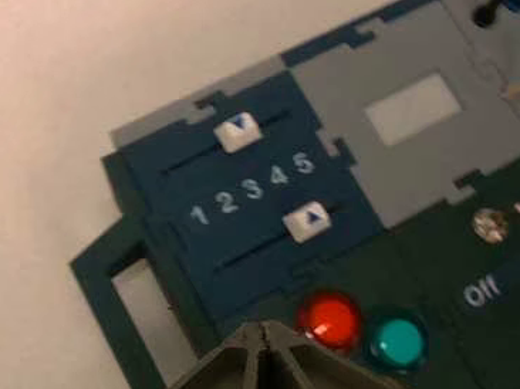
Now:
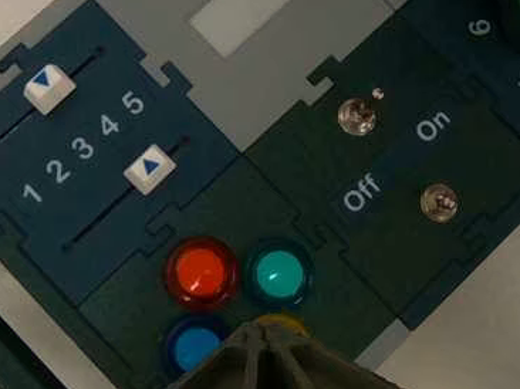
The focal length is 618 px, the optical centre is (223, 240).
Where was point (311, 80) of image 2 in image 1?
[457, 184]
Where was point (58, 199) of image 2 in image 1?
[221, 226]
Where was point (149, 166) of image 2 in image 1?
[312, 218]
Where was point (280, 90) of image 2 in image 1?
[429, 185]
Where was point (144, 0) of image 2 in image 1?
[331, 83]
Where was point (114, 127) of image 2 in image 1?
[283, 179]
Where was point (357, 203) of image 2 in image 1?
[476, 299]
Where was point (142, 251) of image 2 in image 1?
[282, 290]
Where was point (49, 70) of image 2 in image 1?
[244, 116]
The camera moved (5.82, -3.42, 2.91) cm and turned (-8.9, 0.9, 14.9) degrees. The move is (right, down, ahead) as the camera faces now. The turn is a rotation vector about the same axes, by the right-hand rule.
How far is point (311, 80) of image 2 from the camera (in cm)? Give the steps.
In image 1: (457, 184)
Lens distortion: small
Corrected for the turn = (457, 184) rotated by (8.9, -0.9, -14.9) degrees = (418, 27)
Disparity in x = 418 − 311 = 107 px
Pixels from centre = 418 − 223 = 195 px
Depth = (focal length × move right − pixels from centre × move ahead) ÷ disparity = (618 × 5.82 − 195 × 2.91) ÷ 107 = (3596.76 − 567.45) ÷ 107 = 3029.31 ÷ 107 = 28.3 cm
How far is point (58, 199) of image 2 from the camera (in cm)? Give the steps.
In image 1: (221, 226)
Lens distortion: small
Corrected for the turn = (221, 226) rotated by (8.9, -0.9, -14.9) degrees = (195, 132)
Disparity in x = 195 − 58 = 137 px
Pixels from centre = 195 − 223 = -28 px
Depth = (focal length × move right − pixels from centre × move ahead) ÷ disparity = (618 × 5.82 − (-28) × 2.91) ÷ 137 = (3596.76 − (-81.48)) ÷ 137 = 3678.24 ÷ 137 = 26.8 cm
